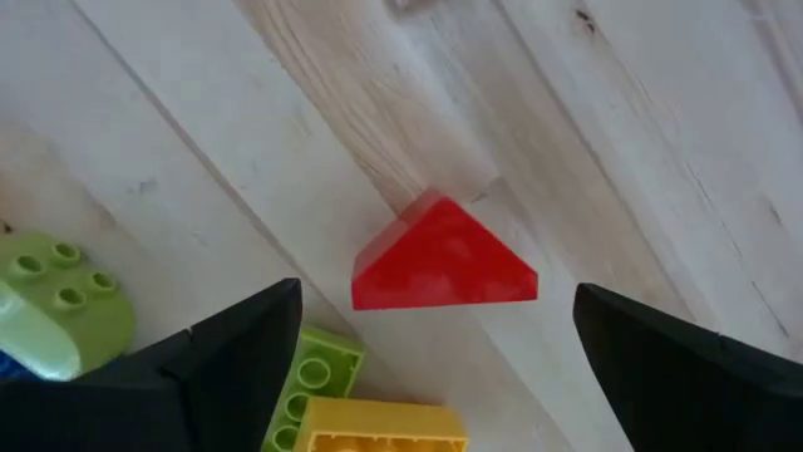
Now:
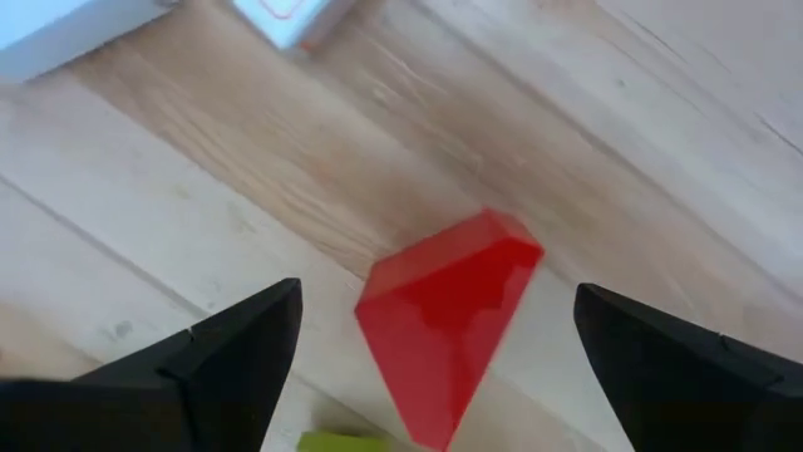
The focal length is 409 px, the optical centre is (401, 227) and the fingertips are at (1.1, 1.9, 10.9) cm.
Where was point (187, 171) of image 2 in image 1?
[269, 64]
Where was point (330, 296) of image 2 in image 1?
[353, 211]
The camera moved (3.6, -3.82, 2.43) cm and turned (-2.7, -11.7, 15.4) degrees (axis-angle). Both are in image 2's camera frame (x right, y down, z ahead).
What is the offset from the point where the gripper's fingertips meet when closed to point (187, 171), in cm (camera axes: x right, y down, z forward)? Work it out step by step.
Match in image 1: (269, 64)
Lens distortion: small
Without the rotation = (269, 64) rotated by (2.7, 11.7, -15.4) degrees = (315, 80)
Parallax in x = 315 - 187 = 128 px
Pixels from centre = 315 - 401 = -86 px
Depth = (focal length * move right - pixels from centre * move ahead) / parallax = (409 * 3.6 - (-86) * 2.43) / 128 = (1472.4 - (-208.98)) / 128 = 1681.38 / 128 = 13.1 cm
Right of the camera = (x - centre x) * depth / focal length = (187 - 401) * 13.1 / 409 = -6.9 cm
Down from the camera = (y - centre y) * depth / focal length = (171 - 227) * 13.1 / 409 = -1.8 cm
Offset = (right, down, depth) - fingertips = (-6.9, -1.8, 13.1) - (1.1, 1.9, 10.9) = (-8.0, -3.7, 2.2) cm
Between the fingers? no
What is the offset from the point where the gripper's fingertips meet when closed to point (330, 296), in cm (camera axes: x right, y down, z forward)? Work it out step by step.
Match in image 1: (353, 211)
Lens distortion: small
Without the rotation = (353, 211) rotated by (2.7, 11.7, -15.4) degrees = (431, 194)
Parallax in y = 194 - 296 = -102 px
Pixels from centre = 194 - 227 = -33 px
Depth = (focal length * move down - pixels from centre * move ahead) / parallax = (409 * (-3.82) - (-33) * 2.43) / (-102) = (-1562.38 - (-80.19)) / (-102) = -1482.19 / (-102) = 14.5 cm
Right of the camera = (x - centre x) * depth / focal length = (330 - 401) * 14.5 / 409 = -2.5 cm
Down from the camera = (y - centre y) * depth / focal length = (296 - 227) * 14.5 / 409 = 2.4 cm
Offset = (right, down, depth) - fingertips = (-2.5, 2.4, 14.5) - (1.1, 1.9, 10.9) = (-3.6, 0.5, 3.6) cm
Between the fingers? no
